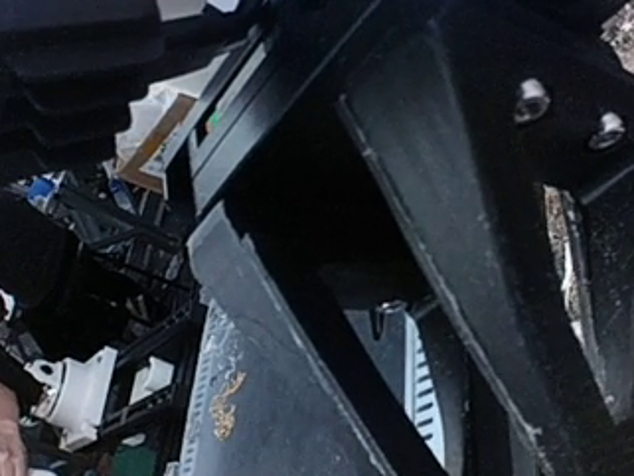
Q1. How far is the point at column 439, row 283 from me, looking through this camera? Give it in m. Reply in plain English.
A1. I'd estimate 0.090 meters.

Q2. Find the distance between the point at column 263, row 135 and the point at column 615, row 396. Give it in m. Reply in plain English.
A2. Roughly 0.070 meters in a straight line.

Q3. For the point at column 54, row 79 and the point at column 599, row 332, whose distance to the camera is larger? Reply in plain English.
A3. The point at column 599, row 332 is further away.

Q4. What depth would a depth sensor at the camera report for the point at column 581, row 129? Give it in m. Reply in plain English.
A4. Around 0.105 meters.

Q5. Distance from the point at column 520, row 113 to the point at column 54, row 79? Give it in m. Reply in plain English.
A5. They're about 0.066 meters apart.

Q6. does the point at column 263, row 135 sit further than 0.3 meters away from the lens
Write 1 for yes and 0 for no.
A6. 0

